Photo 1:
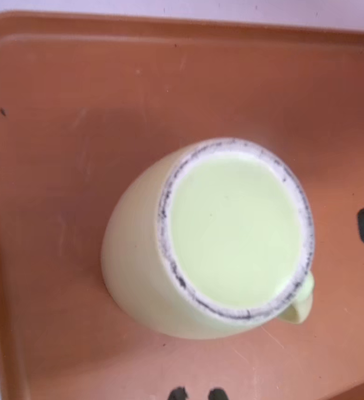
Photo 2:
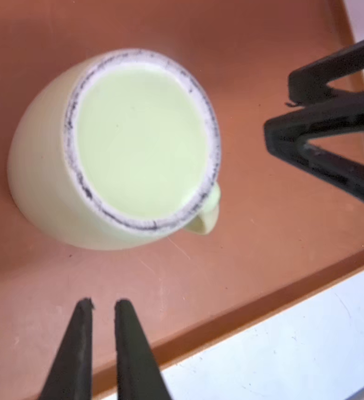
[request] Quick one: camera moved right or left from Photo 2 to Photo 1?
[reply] left
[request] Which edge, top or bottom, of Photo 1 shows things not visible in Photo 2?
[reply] top
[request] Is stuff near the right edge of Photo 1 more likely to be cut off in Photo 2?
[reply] no
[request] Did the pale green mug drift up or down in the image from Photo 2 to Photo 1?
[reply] down
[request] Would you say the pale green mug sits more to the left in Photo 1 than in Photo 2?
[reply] no
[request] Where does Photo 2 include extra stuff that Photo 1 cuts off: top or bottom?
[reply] bottom
